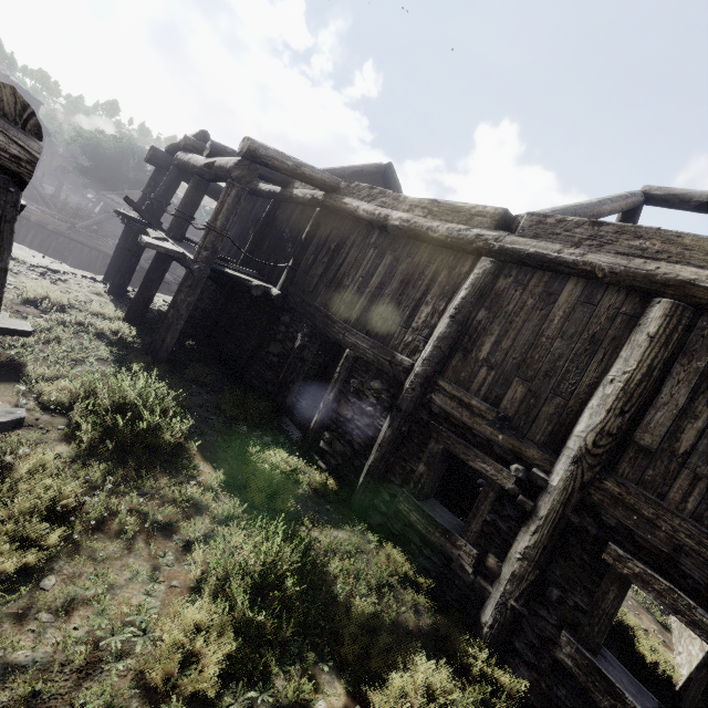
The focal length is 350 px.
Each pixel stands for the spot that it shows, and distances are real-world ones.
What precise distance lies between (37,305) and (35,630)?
754cm

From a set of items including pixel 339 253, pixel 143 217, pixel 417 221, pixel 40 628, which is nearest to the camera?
pixel 40 628

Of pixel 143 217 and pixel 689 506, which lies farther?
pixel 143 217

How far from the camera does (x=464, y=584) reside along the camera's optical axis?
184 inches

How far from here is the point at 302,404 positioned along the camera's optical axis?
9680 millimetres

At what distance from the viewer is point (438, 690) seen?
3.40 meters

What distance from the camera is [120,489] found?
13.6 ft

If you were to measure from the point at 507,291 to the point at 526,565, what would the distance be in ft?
12.0

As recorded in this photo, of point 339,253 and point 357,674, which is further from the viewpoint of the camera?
point 339,253

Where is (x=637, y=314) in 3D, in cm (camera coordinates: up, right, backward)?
(47, 341, -426)

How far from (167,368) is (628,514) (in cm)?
796

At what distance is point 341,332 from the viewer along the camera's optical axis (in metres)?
7.29

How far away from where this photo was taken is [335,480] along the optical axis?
6.46 meters

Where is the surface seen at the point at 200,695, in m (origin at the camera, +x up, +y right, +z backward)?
(-2.56, -1.15, -2.65)

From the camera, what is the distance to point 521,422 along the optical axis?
4.80 meters

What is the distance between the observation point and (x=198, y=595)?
344 cm

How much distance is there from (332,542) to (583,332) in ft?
14.5

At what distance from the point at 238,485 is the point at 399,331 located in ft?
12.0

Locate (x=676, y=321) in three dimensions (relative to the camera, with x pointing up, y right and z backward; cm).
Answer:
(36, 359, -394)

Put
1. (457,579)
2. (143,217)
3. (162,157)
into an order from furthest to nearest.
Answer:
(162,157), (143,217), (457,579)

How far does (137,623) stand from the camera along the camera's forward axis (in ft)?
9.68

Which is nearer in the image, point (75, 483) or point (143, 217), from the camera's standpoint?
point (75, 483)

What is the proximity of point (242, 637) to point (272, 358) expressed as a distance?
19.3 ft
